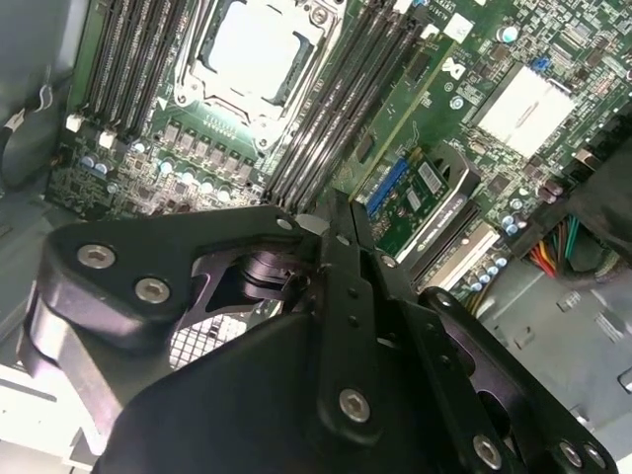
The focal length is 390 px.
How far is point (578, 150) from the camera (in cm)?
25.6
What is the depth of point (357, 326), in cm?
8.5
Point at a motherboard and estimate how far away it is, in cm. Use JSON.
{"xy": [446, 113], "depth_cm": 24.4}
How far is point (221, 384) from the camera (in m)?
0.066
